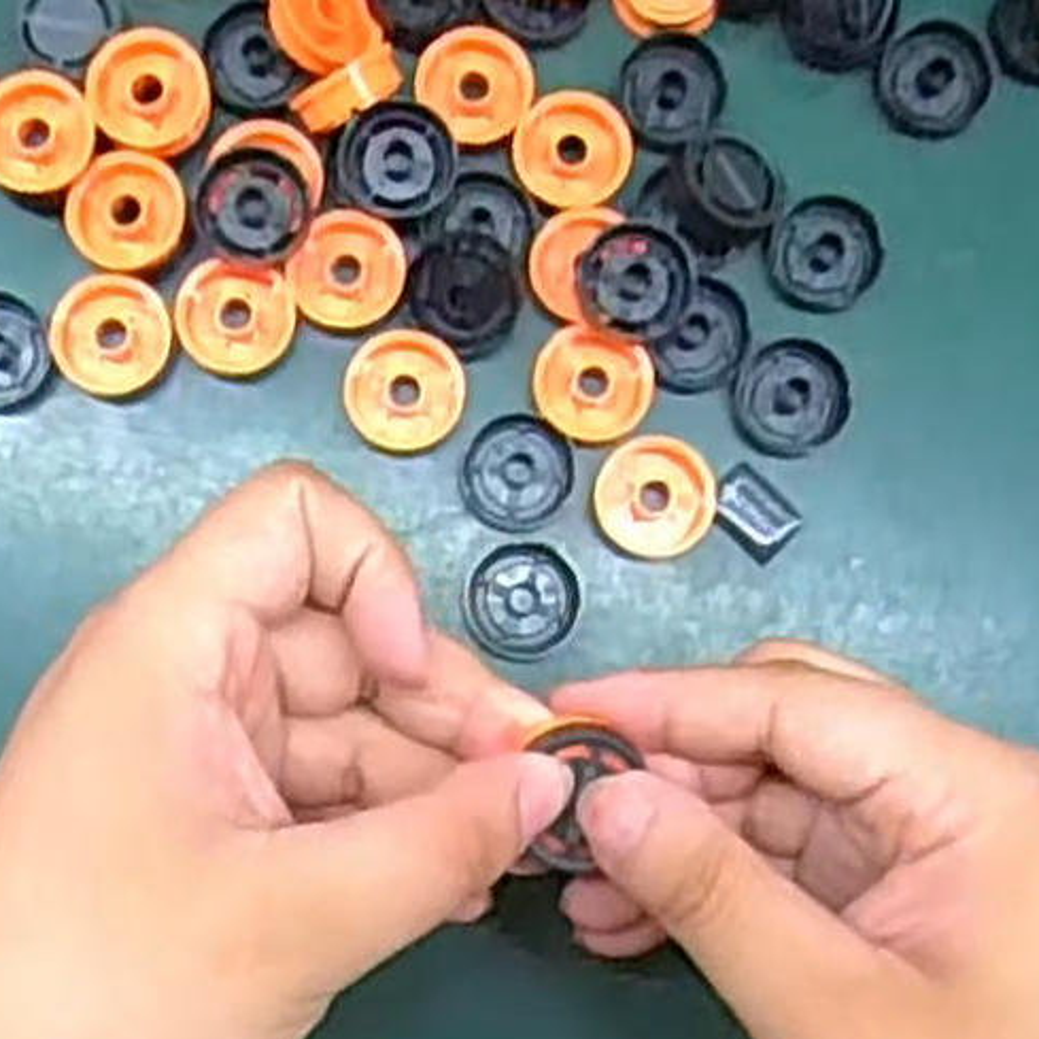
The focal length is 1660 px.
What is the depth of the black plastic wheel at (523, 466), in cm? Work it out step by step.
Edge pixels: (516, 413), (516, 533)
True span: about 2.7 cm
Apparent span = 533 - 413 = 120 px
Depth = focal length * true span / apparent span = 1660 * 2.7 / 120 = 37.4 cm
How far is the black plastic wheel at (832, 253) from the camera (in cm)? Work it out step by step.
Edge pixels: (765, 253), (884, 253)
True span: about 2.7 cm
Apparent span = 884 - 765 = 119 px
Depth = focal length * true span / apparent span = 1660 * 2.7 / 119 = 37.7 cm
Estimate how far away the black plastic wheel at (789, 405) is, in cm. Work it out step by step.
Edge pixels: (728, 399), (850, 399)
True span: about 2.7 cm
Apparent span = 850 - 728 = 122 px
Depth = focal length * true span / apparent span = 1660 * 2.7 / 122 = 36.7 cm
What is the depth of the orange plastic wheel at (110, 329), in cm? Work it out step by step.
Edge pixels: (47, 336), (173, 336)
True span: about 2.8 cm
Apparent span = 173 - 47 = 126 px
Depth = focal length * true span / apparent span = 1660 * 2.8 / 126 = 36.9 cm
